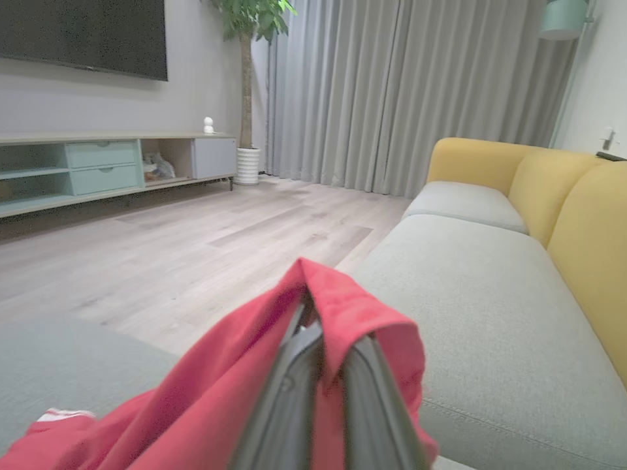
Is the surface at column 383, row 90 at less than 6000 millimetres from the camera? Yes
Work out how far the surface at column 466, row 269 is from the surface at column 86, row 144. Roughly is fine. 205 centimetres
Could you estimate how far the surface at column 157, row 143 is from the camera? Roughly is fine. 266 centimetres
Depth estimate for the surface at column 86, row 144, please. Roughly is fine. 186 centimetres
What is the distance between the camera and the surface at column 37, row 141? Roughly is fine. 163 centimetres
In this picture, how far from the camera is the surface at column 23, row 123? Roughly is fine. 186 centimetres
